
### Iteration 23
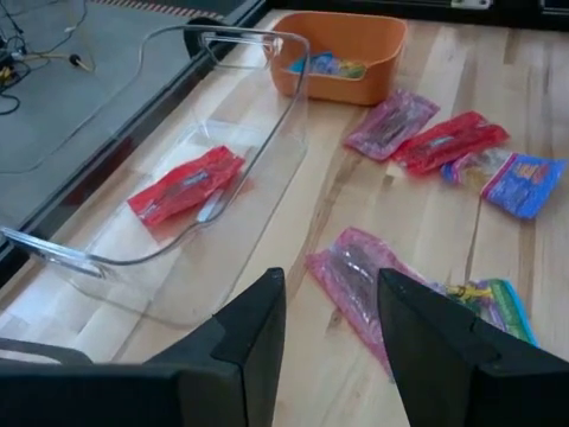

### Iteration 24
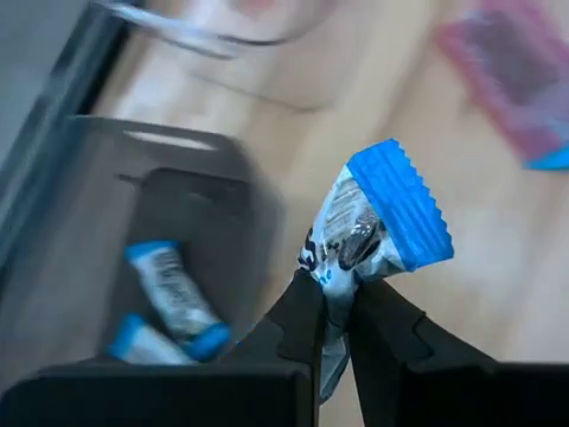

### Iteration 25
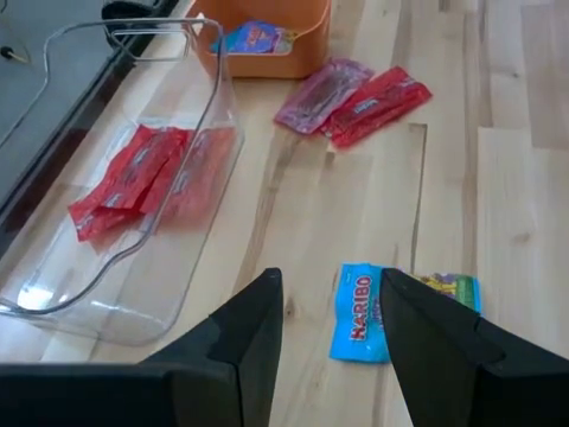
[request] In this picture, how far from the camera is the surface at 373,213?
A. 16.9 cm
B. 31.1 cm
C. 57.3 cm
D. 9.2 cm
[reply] B.
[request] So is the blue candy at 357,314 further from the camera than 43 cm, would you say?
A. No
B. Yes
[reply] A.
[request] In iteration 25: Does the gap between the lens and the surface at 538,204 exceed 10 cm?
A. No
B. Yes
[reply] B.
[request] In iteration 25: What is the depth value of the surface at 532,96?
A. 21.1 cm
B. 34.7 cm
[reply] B.
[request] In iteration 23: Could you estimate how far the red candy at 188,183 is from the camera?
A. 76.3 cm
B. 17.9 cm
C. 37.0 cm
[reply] C.
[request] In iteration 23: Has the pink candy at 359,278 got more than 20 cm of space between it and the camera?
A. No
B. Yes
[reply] B.
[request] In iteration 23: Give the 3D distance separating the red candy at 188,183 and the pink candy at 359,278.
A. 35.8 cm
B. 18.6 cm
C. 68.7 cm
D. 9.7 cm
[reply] B.
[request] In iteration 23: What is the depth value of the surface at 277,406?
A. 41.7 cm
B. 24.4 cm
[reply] B.
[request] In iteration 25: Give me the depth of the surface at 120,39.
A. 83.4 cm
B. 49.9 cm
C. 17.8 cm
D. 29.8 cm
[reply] B.
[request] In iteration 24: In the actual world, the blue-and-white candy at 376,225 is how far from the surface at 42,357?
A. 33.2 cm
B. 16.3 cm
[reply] A.
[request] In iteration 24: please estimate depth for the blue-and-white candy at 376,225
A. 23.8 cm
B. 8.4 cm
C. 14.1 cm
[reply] B.
